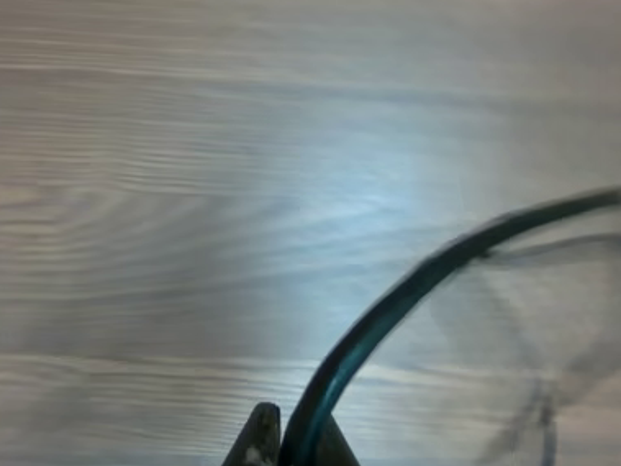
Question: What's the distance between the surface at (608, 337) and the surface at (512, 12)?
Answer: Around 10.7 in.

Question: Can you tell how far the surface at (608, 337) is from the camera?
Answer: Around 16.8 in.

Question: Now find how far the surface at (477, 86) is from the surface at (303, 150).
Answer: Around 5.8 in.

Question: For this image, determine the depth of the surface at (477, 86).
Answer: Around 16.7 in.

